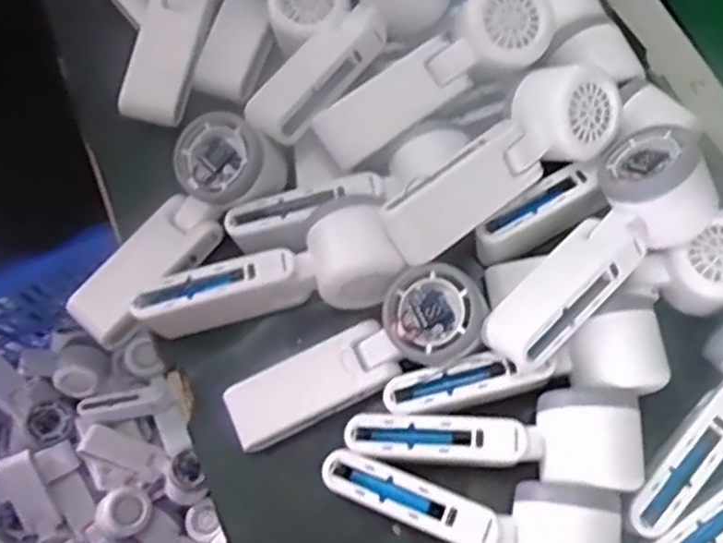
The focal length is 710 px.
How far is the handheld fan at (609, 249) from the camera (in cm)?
41.6
